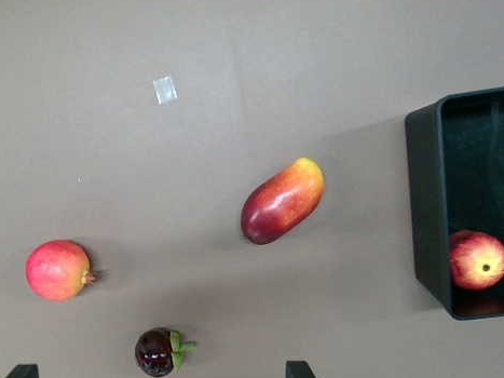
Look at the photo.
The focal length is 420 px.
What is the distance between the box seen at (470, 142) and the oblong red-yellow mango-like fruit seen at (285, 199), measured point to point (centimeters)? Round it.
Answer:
25 cm
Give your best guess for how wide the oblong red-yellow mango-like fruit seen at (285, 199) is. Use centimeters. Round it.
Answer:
6 cm
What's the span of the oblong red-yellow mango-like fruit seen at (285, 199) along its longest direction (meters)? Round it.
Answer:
0.12 m
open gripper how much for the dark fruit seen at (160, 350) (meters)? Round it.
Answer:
0.06 m
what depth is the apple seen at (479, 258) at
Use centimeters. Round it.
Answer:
48 cm
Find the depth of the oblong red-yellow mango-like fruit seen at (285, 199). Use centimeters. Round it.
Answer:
48 cm
